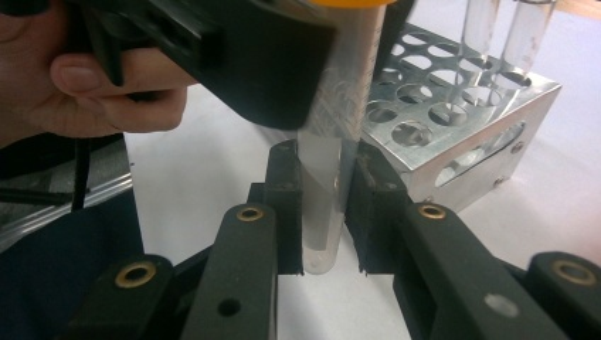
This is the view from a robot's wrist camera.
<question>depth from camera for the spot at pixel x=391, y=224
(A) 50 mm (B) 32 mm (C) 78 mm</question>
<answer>(C)</answer>
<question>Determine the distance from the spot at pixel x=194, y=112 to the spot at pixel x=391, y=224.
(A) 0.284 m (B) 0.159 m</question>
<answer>(A)</answer>
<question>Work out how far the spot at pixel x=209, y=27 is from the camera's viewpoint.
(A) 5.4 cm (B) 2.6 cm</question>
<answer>(A)</answer>
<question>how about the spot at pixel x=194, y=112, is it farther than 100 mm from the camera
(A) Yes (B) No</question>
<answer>(A)</answer>
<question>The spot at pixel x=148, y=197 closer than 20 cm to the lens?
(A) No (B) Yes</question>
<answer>(A)</answer>
